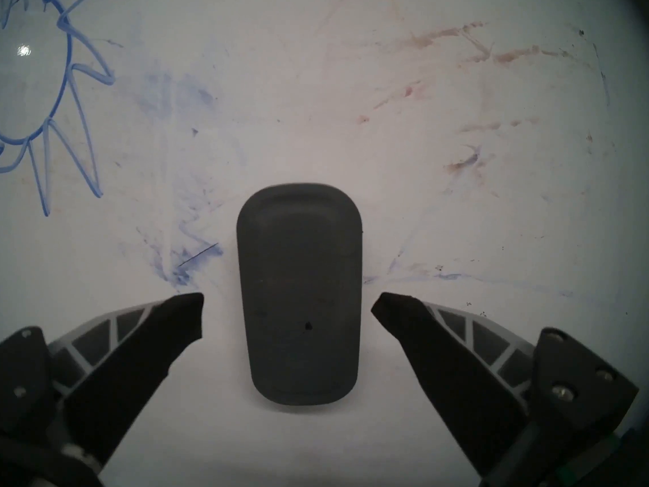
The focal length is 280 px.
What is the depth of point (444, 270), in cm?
15.2
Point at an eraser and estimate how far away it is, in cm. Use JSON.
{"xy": [298, 294], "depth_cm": 13.2}
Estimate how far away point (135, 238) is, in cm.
15.4
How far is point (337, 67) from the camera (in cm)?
13.0
